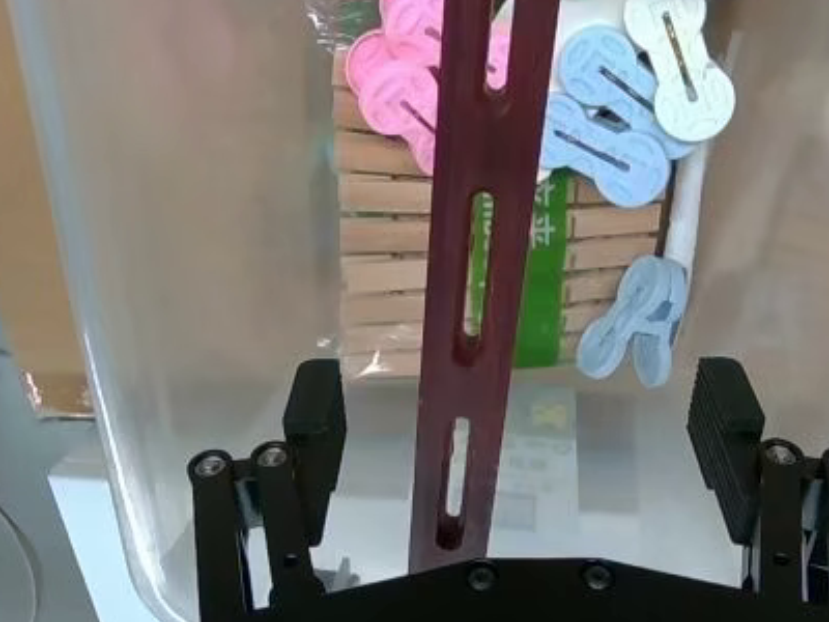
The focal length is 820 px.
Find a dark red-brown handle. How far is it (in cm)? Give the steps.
Location: (488, 154)
Endpoints: (433, 181), (532, 189)
Size in the image = sqrt((532 - 433)**2 + (189 - 181)**2) = 99 px
True size ~ 1.7 cm
Depth = focal length * true size / size in the image = 820 * 1.7 / 99 = 14.1 cm
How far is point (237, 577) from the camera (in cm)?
13.4
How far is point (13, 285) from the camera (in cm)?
38.6
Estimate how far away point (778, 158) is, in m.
0.303
